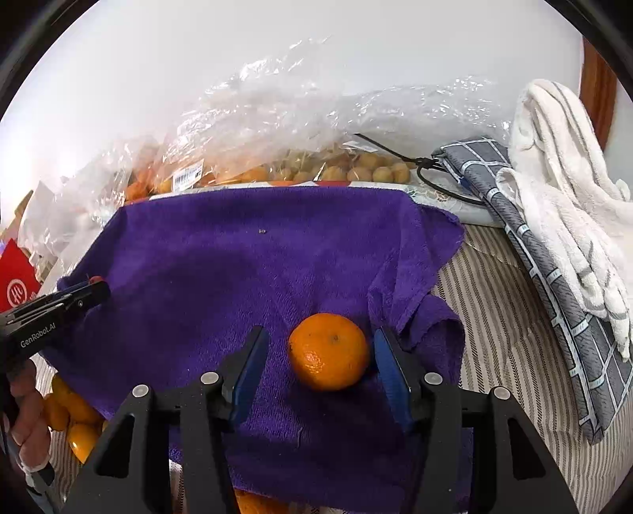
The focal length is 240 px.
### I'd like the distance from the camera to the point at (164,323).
Its depth is about 154 millimeters.

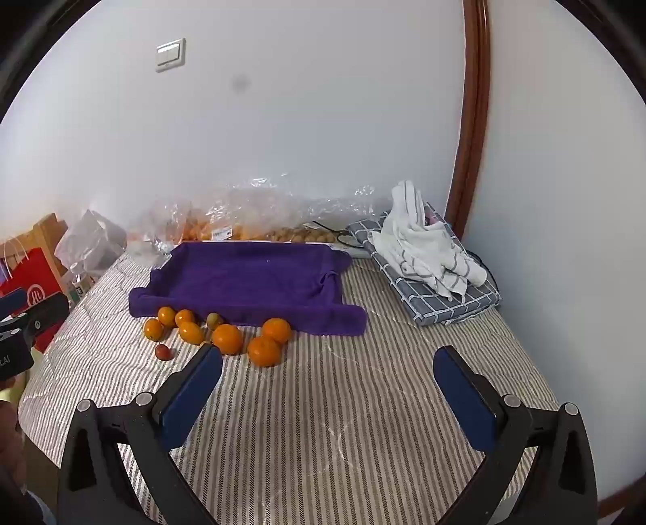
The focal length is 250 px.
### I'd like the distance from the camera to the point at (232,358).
Its depth is about 307 millimeters.

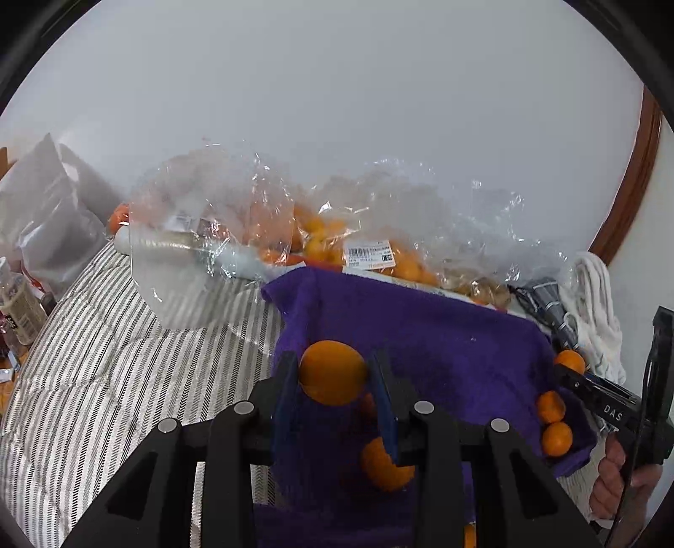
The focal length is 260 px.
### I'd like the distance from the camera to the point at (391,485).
Its depth is about 115 millimeters.

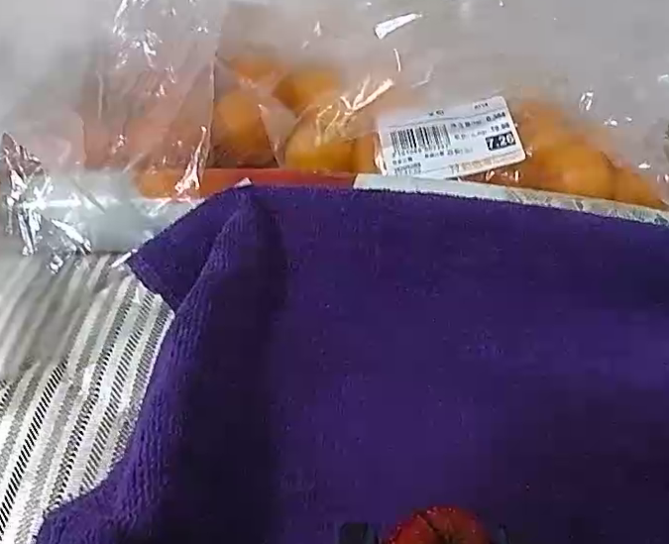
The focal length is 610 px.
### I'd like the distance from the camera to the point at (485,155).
Its depth is about 245 millimeters.

